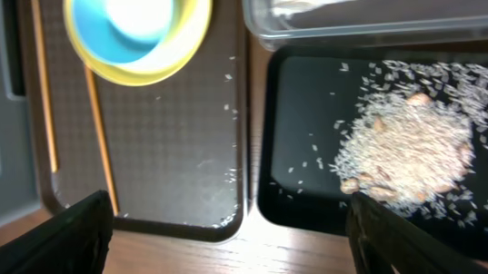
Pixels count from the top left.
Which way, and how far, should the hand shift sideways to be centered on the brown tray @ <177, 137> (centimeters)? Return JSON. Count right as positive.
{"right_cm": -6.2}
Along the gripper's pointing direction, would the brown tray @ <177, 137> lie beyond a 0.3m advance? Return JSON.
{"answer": false}
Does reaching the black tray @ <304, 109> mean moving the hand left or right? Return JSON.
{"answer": "right"}
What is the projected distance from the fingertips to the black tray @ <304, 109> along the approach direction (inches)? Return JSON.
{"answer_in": 8.8}
